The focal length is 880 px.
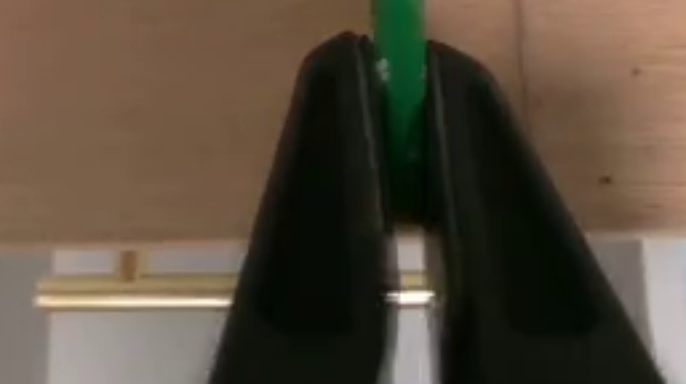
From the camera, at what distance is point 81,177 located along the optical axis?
13.6 centimetres

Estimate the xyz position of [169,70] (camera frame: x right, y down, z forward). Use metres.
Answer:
(-0.028, -0.019, 0.137)

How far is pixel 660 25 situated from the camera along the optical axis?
13.7 cm

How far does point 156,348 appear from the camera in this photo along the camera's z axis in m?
0.541

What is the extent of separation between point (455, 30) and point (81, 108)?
61mm

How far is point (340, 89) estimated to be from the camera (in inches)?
4.56

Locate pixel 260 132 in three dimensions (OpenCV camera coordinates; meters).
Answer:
(-0.013, -0.010, 0.136)

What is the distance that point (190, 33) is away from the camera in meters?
0.138

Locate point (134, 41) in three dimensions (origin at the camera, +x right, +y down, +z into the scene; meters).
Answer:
(-0.034, -0.024, 0.138)

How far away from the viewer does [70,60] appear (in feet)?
0.451

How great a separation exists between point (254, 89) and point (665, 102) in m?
0.065

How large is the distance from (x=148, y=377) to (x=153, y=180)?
1.404 feet

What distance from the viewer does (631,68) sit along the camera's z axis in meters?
0.136

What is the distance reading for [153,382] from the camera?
21.24 inches

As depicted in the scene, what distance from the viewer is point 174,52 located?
0.138 m
